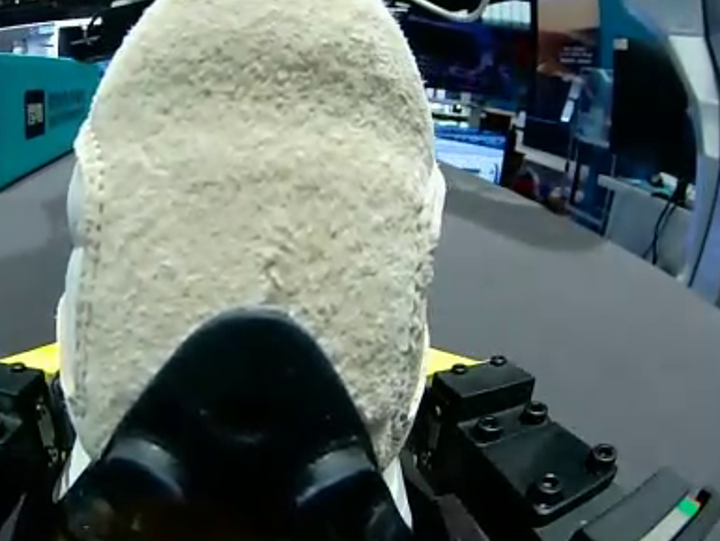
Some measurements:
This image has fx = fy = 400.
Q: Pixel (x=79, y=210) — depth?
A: Looks like 5.0 cm.
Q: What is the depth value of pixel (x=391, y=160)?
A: Its depth is about 6.2 cm.
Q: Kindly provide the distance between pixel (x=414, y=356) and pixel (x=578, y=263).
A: Close to 28.6 cm.
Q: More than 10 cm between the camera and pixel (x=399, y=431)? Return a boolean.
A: False
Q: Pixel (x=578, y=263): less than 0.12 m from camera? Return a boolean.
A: False
